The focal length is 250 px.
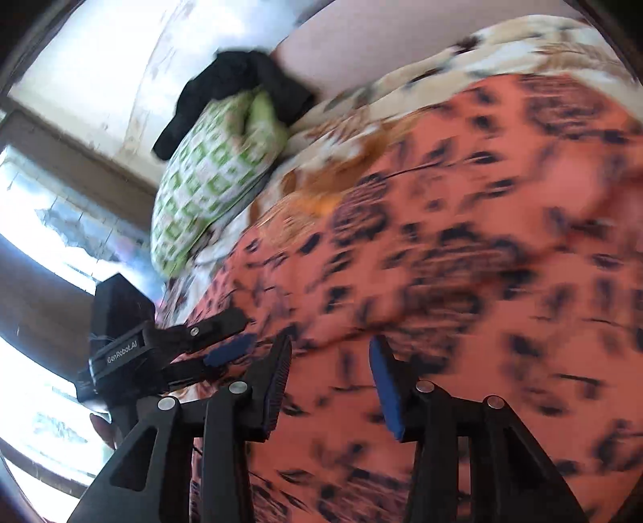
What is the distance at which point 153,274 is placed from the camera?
0.913m

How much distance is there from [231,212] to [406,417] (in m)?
0.479

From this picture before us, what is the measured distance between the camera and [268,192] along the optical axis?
35.3cm

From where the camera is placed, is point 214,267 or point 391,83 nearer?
point 391,83

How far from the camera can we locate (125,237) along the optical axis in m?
0.820

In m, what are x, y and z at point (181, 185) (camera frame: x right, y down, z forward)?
(-0.280, -0.171, 0.393)

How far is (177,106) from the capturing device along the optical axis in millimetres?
398

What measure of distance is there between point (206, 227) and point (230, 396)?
0.496m

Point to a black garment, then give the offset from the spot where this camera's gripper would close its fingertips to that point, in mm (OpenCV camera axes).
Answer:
(236, 84), offset (-184, -421, 236)

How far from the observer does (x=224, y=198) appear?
40.7 centimetres

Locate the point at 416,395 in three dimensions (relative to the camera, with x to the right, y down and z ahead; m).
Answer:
(0.028, 0.038, 0.067)

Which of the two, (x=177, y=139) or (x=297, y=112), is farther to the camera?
(x=177, y=139)

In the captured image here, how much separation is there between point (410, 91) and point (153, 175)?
1.185m

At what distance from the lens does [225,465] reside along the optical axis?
0.139ft

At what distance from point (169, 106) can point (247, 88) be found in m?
0.530

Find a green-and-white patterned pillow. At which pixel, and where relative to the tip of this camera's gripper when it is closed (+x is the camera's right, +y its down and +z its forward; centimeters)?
(208,172), offset (-20.4, -21.0, 23.4)

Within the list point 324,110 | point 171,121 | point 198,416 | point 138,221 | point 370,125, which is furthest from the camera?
point 138,221

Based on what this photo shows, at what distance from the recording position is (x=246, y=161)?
35.1cm

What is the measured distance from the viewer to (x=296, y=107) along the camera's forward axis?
346mm
